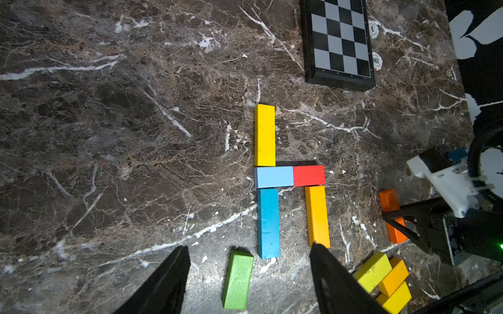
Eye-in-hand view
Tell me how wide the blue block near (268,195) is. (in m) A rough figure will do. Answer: My estimate is 0.03 m.
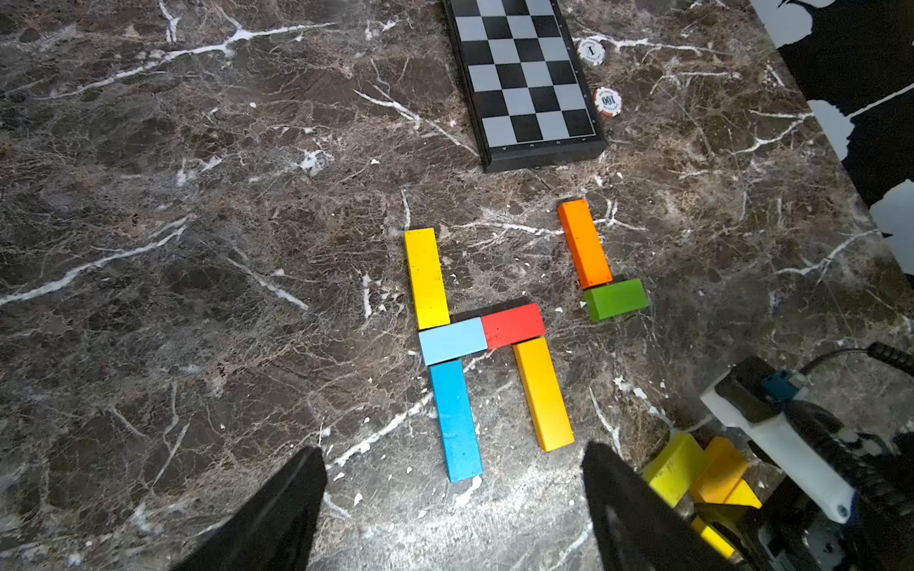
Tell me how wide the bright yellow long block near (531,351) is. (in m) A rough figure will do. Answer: My estimate is 0.03 m.
